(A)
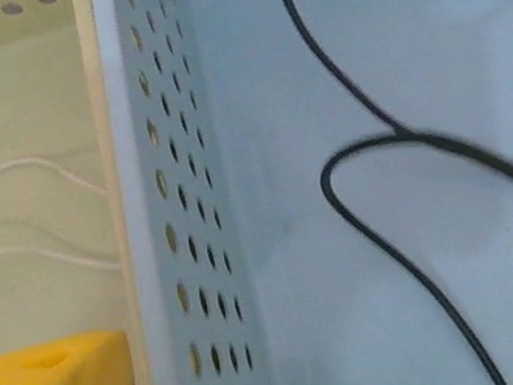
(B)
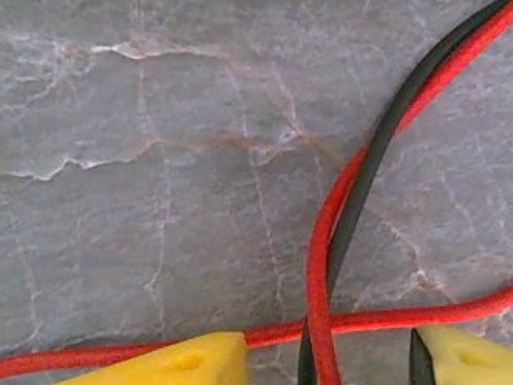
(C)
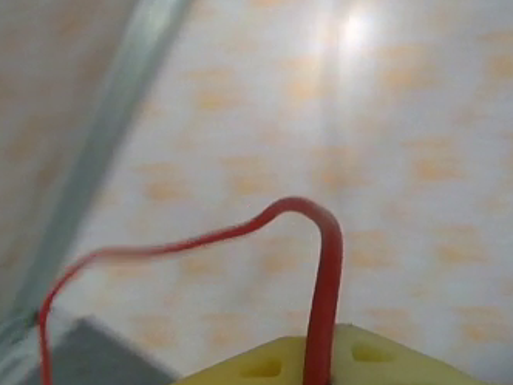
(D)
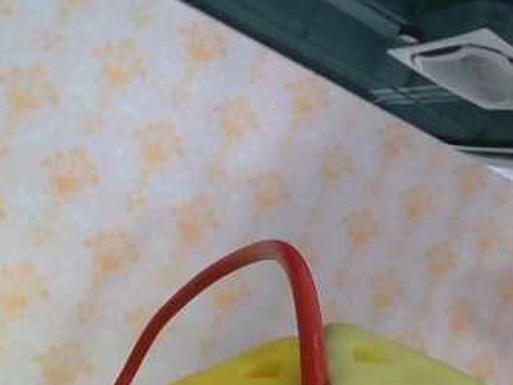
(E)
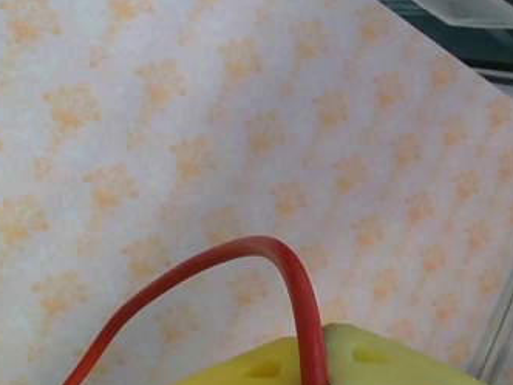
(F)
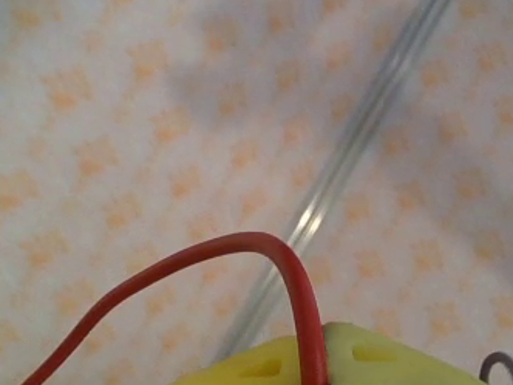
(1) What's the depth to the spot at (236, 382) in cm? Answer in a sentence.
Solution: The spot at (236, 382) sits about 7.7 centimeters away.
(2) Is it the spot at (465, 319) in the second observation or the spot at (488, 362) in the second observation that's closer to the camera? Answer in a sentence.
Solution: The closer one is the spot at (488, 362) in the second observation.
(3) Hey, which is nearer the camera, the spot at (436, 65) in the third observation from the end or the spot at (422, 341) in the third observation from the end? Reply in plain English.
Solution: The spot at (422, 341) in the third observation from the end, I think.
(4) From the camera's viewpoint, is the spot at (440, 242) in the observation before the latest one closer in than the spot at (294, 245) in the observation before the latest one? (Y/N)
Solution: N
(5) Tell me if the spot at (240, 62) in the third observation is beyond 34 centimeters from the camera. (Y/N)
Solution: Y
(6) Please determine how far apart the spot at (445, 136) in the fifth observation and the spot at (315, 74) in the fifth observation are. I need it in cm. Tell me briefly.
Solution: Roughly 24.8 centimeters.
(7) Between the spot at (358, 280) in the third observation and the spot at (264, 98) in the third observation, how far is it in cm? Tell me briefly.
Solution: About 21.5 centimeters apart.
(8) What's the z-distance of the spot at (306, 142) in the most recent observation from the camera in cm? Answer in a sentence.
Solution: It's roughly 93.1 centimeters from the lens.
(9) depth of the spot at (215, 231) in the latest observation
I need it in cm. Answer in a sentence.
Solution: I'd estimate 90.0 centimeters.
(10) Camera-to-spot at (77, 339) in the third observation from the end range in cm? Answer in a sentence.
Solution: It's 66.8 centimeters away.
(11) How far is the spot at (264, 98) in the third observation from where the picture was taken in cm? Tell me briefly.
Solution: 58.7 centimeters or so.
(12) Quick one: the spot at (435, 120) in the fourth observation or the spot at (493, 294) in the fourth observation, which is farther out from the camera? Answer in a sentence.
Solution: The spot at (435, 120) in the fourth observation, it's more distant.
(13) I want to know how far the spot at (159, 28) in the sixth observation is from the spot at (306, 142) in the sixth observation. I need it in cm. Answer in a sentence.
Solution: That's roughly 34.0 centimeters.
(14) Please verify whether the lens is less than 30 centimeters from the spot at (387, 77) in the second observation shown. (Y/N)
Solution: Y
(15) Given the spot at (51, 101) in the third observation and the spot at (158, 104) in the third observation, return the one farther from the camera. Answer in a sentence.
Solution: The spot at (158, 104) in the third observation is further away.
